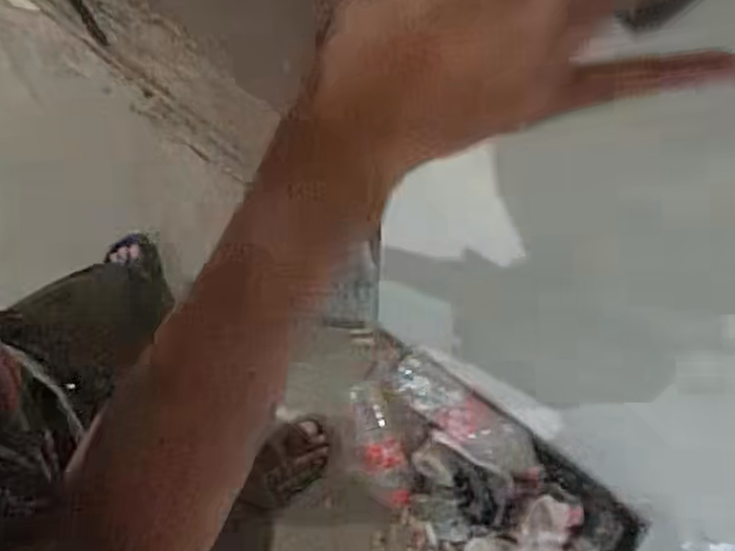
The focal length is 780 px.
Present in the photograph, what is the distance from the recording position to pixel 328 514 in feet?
4.740

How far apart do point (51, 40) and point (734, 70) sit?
1.626 metres

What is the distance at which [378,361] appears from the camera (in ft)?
4.924

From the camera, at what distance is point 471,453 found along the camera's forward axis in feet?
4.571

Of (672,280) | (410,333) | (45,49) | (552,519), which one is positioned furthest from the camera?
(45,49)

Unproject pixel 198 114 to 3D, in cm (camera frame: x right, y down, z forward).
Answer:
(-34.5, -32.9, 159.4)

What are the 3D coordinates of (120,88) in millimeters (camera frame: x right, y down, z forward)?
(-508, -385, 1603)

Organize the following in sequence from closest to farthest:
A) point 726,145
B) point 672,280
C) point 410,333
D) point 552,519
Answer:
point 726,145
point 672,280
point 552,519
point 410,333

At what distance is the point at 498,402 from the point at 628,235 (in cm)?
93.3

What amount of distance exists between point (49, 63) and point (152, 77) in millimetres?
238

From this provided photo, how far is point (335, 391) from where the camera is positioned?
59.52 inches

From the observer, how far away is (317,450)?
4.756 ft

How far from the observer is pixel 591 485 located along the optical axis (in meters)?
1.330

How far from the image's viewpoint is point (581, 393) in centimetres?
89.9

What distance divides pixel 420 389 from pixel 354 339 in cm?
16.7

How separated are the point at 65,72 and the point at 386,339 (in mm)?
873

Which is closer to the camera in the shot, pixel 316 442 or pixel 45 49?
pixel 316 442

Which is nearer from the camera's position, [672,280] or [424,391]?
[672,280]

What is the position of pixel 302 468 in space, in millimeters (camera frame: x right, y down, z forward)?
(-122, 359, 1449)

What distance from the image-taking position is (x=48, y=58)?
162.6cm

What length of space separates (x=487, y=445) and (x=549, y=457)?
108 millimetres

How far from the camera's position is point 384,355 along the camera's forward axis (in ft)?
4.905
